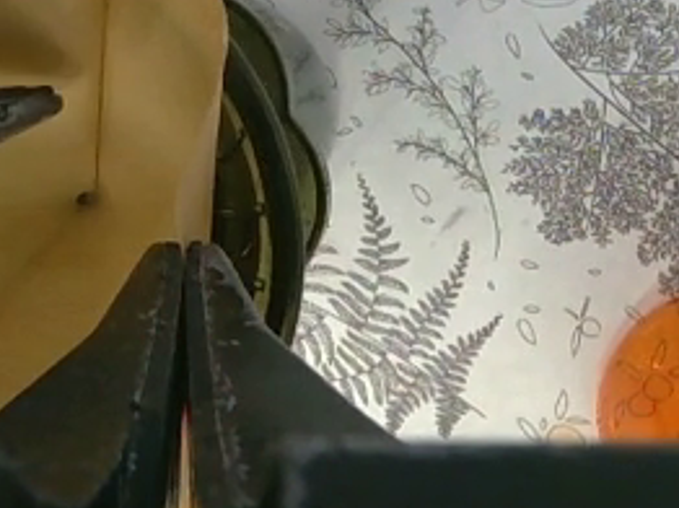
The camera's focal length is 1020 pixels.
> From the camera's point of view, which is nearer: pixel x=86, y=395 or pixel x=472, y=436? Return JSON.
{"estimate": "pixel x=86, y=395"}
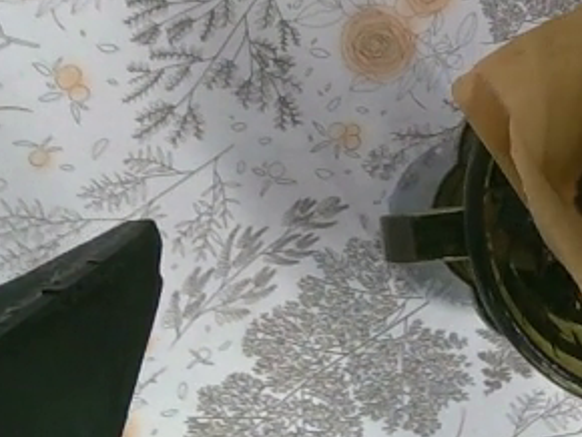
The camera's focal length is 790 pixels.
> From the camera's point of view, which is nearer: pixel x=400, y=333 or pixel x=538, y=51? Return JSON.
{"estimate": "pixel x=538, y=51"}
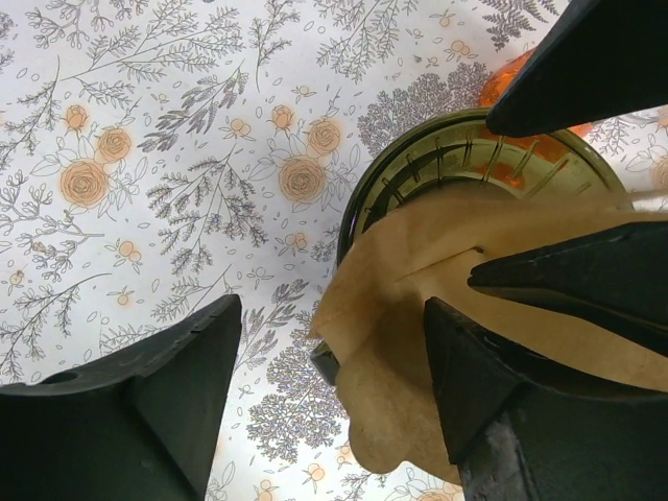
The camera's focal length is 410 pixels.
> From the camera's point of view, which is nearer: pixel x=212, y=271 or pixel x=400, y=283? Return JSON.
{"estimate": "pixel x=400, y=283"}
